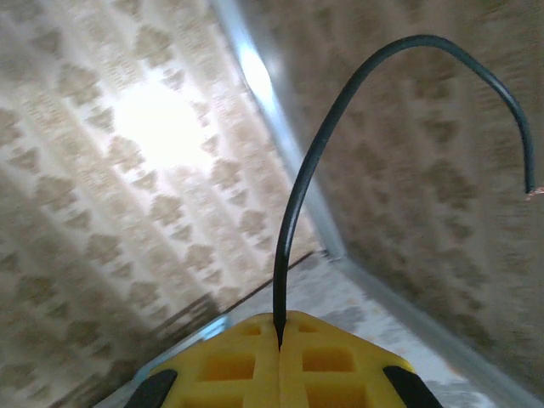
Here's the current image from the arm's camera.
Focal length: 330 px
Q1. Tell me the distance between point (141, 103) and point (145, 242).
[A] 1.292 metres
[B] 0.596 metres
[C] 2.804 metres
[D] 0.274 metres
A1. D

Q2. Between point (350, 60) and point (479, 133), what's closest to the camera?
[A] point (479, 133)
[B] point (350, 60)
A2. A

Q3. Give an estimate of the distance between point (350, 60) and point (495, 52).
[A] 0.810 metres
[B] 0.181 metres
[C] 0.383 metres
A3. B

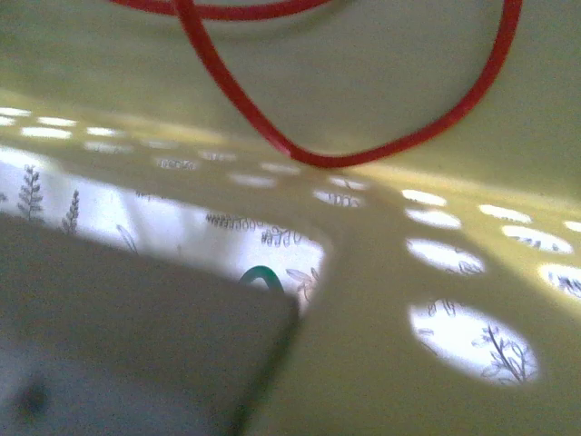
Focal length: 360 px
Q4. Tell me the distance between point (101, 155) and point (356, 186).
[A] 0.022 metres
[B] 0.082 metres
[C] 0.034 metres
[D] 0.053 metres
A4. B

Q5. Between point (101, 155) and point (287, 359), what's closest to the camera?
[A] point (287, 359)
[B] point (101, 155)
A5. A

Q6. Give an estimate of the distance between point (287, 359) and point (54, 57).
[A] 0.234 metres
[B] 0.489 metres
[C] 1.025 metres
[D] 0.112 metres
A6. D

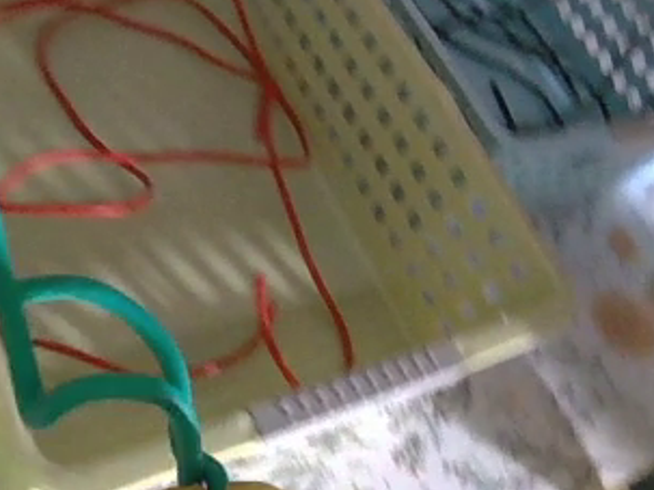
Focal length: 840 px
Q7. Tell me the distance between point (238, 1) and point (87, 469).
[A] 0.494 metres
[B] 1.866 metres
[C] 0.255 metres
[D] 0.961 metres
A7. C

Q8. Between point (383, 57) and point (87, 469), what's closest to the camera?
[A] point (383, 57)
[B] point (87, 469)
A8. B

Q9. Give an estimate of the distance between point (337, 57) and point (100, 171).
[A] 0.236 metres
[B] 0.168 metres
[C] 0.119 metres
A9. C

